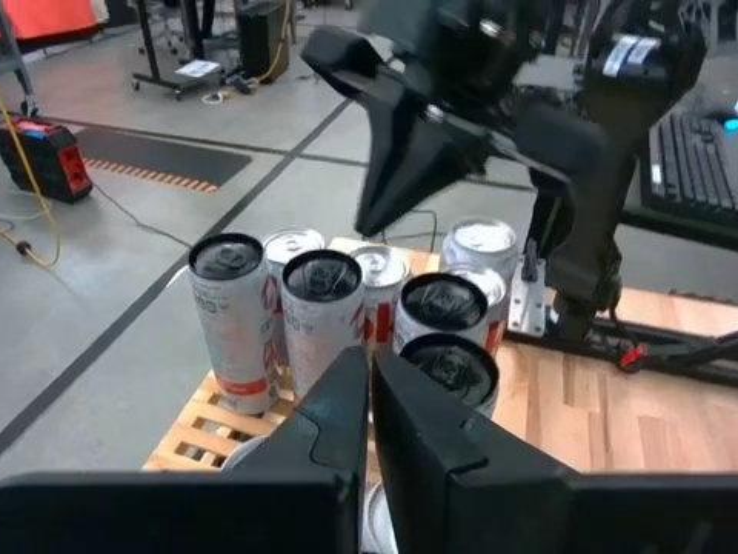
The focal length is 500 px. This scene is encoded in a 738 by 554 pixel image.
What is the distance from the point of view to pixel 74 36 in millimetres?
4491

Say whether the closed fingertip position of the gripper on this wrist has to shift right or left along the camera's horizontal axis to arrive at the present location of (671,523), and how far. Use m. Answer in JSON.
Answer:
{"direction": "right", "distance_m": 0.022}

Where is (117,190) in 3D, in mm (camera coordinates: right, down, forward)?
(-1441, -498, 2726)

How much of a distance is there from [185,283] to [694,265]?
7.521 feet

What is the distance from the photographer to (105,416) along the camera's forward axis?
1.56m

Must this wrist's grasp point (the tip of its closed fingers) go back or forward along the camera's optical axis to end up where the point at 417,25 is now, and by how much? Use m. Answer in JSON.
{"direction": "forward", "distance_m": 0.118}

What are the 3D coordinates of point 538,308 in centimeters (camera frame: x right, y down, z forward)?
(25.4, 4.8, 77.8)

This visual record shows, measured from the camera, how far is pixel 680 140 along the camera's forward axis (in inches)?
43.07

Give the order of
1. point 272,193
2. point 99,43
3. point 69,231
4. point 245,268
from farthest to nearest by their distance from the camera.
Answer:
point 99,43, point 272,193, point 69,231, point 245,268

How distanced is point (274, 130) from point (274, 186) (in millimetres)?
789

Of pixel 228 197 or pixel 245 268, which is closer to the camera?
pixel 245 268

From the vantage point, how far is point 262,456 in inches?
2.38

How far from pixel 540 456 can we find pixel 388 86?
0.849 ft

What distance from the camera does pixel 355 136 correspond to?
3.38 meters

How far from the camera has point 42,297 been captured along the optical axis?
6.556 ft

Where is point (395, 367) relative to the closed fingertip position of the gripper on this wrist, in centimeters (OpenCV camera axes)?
(0.5, -0.3, -1.5)

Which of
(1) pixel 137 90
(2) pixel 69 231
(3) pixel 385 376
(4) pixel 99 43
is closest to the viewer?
(3) pixel 385 376

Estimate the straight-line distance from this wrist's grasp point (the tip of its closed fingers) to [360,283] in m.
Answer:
0.22

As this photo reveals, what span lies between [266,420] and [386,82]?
0.945 feet

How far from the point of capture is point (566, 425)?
0.64m

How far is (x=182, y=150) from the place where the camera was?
10.310ft

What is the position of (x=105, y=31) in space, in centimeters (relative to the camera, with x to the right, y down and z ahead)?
(-262.3, -244.1, 471.2)

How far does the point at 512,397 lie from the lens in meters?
0.67

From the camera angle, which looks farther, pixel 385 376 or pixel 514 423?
pixel 514 423

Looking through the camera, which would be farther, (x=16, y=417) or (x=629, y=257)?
(x=629, y=257)

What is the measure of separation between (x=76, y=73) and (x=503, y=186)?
393.1cm
